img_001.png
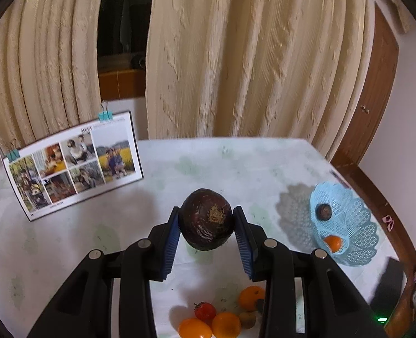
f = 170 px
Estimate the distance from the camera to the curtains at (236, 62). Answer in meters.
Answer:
0.518
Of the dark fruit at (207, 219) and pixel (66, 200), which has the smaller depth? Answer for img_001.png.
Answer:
dark fruit at (207, 219)
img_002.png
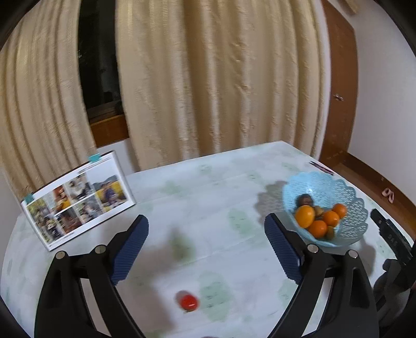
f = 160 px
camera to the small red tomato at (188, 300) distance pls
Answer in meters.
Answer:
0.168
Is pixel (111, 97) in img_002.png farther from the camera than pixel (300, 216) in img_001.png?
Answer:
yes
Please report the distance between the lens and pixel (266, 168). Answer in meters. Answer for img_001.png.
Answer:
0.431
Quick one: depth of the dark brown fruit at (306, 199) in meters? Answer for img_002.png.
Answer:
0.302
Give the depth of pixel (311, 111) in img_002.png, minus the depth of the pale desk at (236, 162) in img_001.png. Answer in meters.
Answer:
0.376
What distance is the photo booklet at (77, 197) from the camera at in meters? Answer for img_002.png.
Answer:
0.275
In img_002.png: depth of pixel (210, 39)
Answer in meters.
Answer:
0.445
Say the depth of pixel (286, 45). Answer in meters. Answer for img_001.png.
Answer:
0.469
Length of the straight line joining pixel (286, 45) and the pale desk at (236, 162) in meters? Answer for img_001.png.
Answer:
0.502
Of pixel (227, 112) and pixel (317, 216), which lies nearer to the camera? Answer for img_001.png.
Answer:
pixel (317, 216)
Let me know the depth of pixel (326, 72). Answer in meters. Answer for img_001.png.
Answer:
0.610
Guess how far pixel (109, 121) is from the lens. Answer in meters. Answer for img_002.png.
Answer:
0.586
